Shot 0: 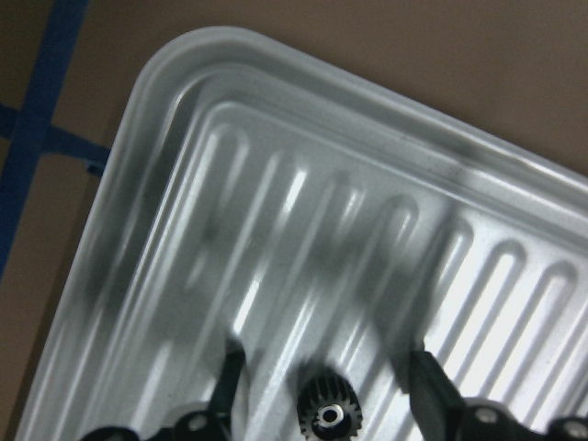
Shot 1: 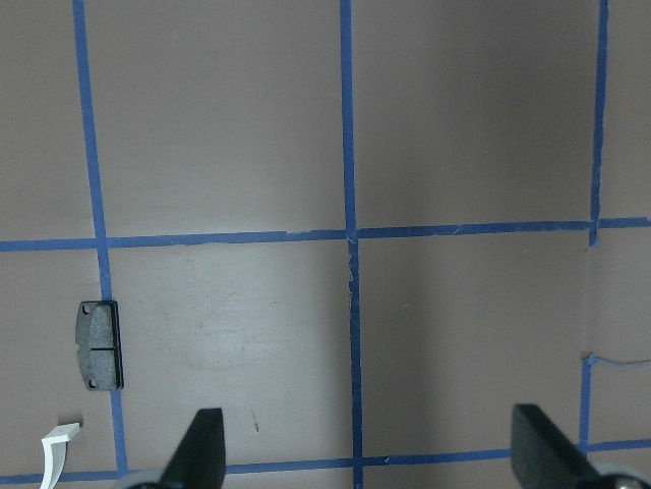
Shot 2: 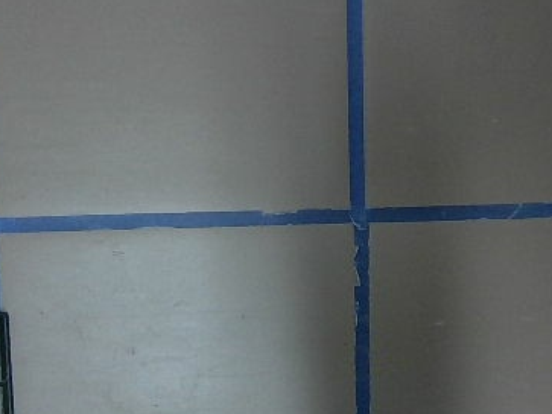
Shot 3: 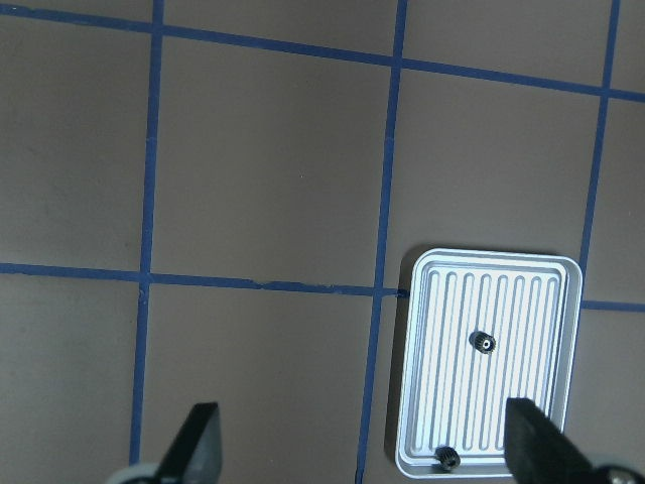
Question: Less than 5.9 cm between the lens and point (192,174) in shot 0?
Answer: no

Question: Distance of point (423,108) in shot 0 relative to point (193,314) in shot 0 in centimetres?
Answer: approx. 10.2 cm

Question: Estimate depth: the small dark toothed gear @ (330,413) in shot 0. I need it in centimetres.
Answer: approx. 14.6 cm

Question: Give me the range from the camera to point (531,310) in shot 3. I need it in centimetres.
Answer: approx. 53.1 cm

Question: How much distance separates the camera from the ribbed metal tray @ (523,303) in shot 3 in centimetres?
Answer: approx. 52.8 cm

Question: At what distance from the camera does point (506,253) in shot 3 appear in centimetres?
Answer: approx. 51.1 cm

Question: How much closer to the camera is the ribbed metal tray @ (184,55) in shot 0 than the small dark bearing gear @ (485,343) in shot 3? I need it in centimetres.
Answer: 39.4 cm

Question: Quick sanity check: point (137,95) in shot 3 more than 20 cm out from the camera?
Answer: yes

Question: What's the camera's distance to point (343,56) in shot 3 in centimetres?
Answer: approx. 47.4 cm

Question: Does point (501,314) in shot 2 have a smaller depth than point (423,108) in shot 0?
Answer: no

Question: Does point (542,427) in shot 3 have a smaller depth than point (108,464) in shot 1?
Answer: yes

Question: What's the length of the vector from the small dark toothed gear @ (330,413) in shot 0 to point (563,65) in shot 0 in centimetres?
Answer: approx. 13.8 cm

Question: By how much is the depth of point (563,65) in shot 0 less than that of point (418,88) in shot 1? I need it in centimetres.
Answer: 31.0 cm

